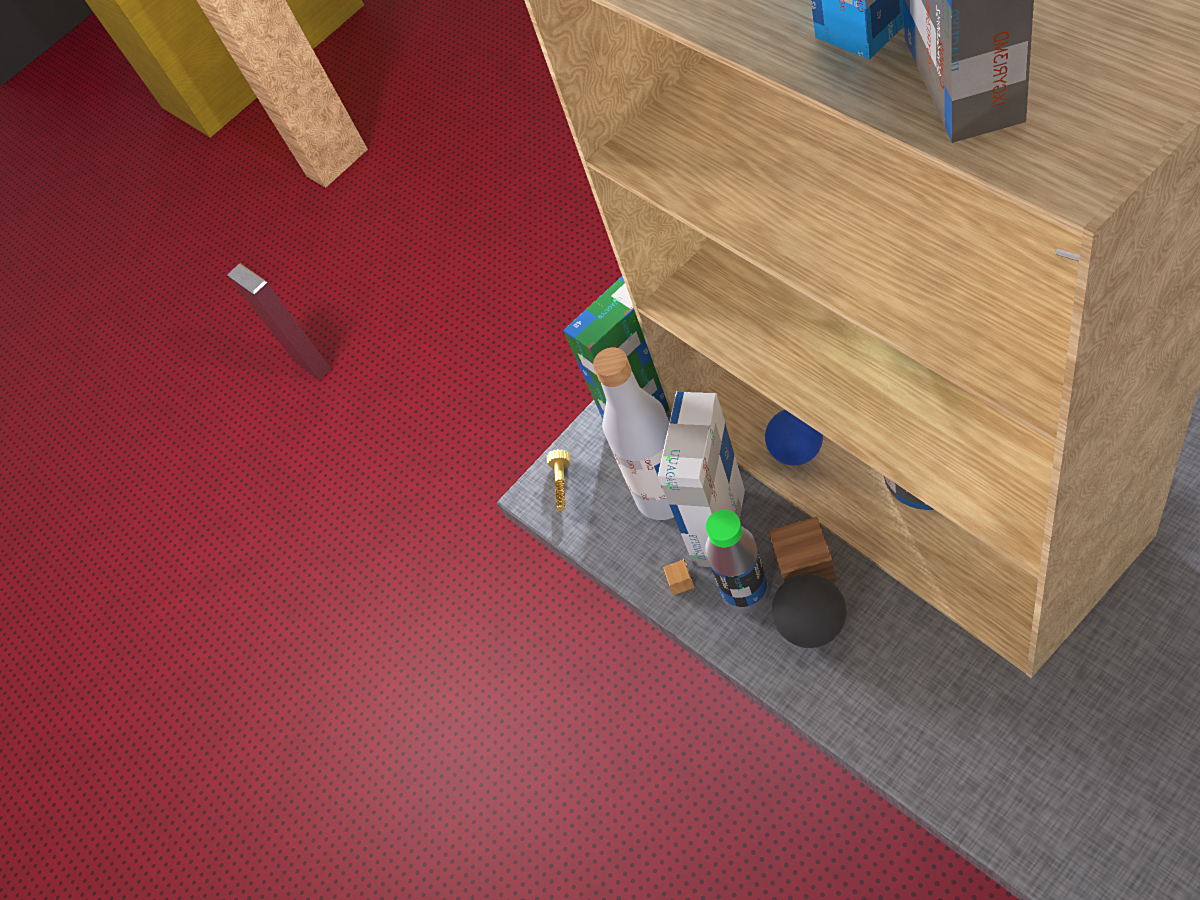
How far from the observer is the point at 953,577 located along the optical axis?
3.546ft

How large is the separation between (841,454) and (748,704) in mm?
871

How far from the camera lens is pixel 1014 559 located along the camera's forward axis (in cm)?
87.8

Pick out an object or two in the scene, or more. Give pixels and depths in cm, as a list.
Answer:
- bolt (559, 464): 124.2 cm
- block (802, 550): 108.6 cm

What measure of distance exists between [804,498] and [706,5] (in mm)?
563

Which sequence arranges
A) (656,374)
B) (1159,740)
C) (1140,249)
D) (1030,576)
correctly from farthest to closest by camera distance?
(656,374)
(1030,576)
(1159,740)
(1140,249)

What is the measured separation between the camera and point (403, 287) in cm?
265.4

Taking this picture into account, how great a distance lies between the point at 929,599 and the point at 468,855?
112.3 centimetres

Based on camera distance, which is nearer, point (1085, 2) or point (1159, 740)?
point (1085, 2)

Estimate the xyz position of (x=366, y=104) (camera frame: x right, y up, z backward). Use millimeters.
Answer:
(-598, 885, -3037)

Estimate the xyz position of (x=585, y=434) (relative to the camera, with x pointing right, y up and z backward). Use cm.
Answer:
(-1.6, 1.7, -127.5)

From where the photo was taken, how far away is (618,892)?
1.84 metres

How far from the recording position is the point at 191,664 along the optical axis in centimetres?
225.7

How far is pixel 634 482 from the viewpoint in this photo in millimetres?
1141

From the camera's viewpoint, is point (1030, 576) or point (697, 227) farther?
point (1030, 576)

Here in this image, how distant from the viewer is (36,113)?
3392 mm

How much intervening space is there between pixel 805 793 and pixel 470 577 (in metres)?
0.73

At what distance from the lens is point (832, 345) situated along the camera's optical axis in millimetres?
1020
